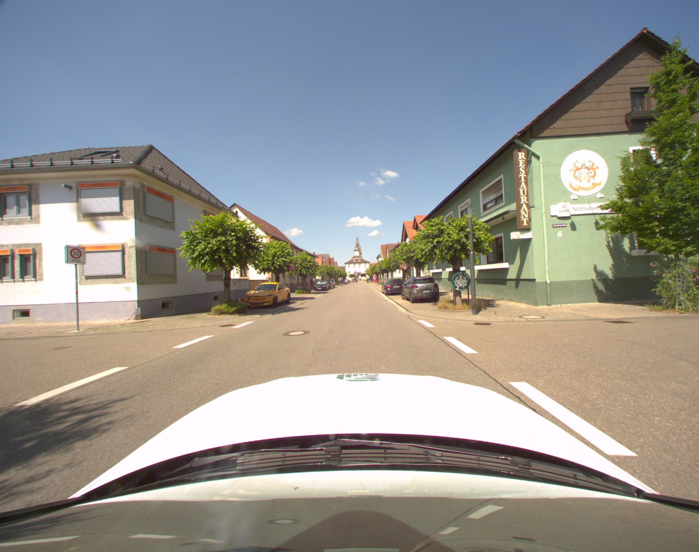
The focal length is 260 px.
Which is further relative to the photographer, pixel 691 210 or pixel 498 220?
pixel 498 220

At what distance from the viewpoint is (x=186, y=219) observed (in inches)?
618

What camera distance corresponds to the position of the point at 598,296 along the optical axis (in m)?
11.4

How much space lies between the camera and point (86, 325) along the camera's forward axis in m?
11.0

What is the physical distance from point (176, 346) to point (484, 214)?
1671 cm

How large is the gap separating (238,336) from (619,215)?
1349 centimetres

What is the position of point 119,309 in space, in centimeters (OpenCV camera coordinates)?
(-1077, 157, 1201)

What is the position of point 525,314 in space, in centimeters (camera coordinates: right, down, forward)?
(657, 151, 1006)

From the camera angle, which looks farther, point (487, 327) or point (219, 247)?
point (219, 247)

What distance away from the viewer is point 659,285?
908 cm

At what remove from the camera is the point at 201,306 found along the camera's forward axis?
16.8 meters

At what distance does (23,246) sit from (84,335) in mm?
7305

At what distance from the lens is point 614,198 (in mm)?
11415

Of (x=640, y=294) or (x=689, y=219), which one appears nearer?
(x=689, y=219)

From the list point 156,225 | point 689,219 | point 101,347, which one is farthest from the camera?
point 156,225

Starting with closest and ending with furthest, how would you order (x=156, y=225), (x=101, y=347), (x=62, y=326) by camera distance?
(x=101, y=347)
(x=62, y=326)
(x=156, y=225)

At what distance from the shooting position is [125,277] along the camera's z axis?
1198 centimetres

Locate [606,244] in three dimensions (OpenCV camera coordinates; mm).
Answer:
(10998, -1296, 11397)

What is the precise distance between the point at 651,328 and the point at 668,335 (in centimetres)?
110

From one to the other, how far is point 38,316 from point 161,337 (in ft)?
31.6

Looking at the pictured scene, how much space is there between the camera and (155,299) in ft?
42.8

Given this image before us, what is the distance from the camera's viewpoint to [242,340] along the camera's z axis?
22.8 feet

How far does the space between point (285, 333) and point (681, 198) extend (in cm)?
1288
